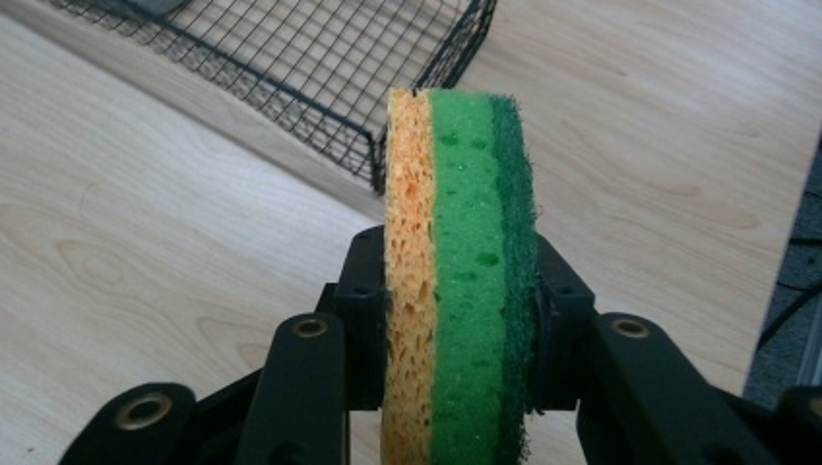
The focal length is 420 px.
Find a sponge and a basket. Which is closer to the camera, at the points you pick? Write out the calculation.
Sponge: at (460, 237), depth ≈ 7.4 cm
Basket: at (309, 57), depth ≈ 28.7 cm
Comparison: 7.4 < 28.7
Answer: sponge
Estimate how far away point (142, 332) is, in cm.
23.8
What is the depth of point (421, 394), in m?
0.07
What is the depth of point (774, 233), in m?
0.27
